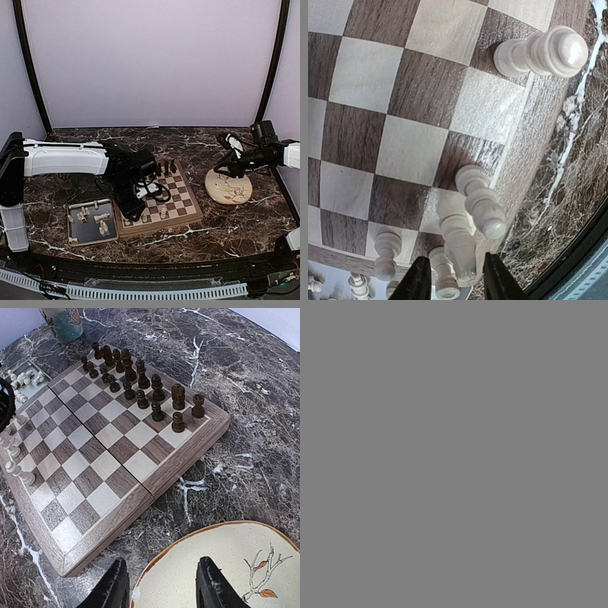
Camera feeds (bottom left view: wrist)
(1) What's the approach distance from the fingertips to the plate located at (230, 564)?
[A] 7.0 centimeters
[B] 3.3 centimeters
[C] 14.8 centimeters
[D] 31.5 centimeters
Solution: A
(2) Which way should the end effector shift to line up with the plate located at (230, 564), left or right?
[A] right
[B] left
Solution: A
